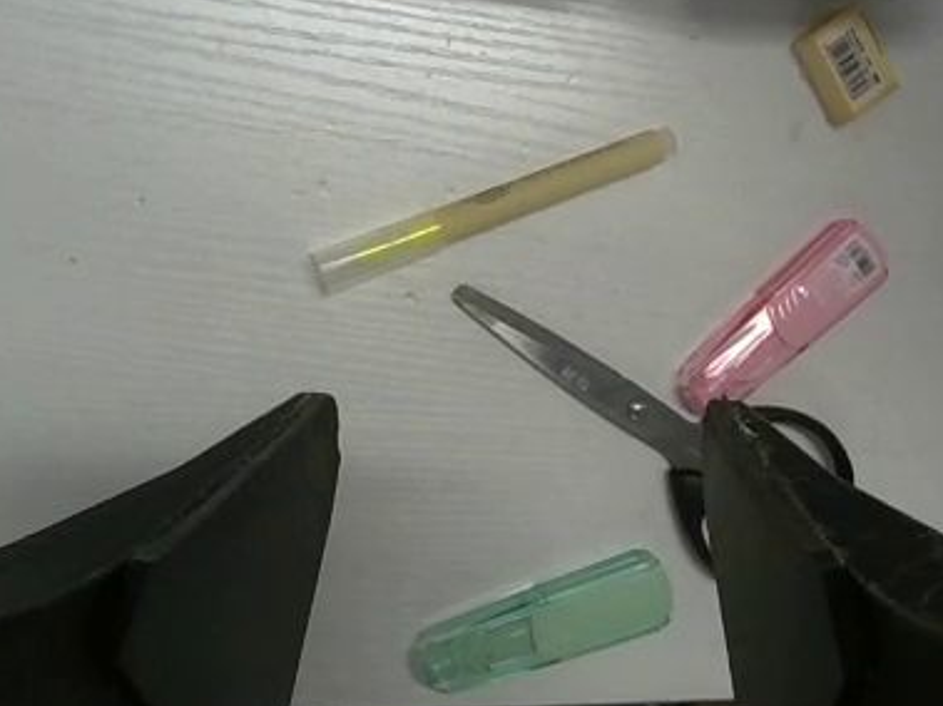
Q1. how long is the pink highlighter actually, not in the image
Measure in centimeters. A rough figure will do. Don't use digits.
A1. Nine centimetres

Q2. Distance, the scissors at (566, 364) to the pink highlighter at (837, 269)? Measure in centimeters. A rough figure will do. Don't use digits.
A2. Ten centimetres

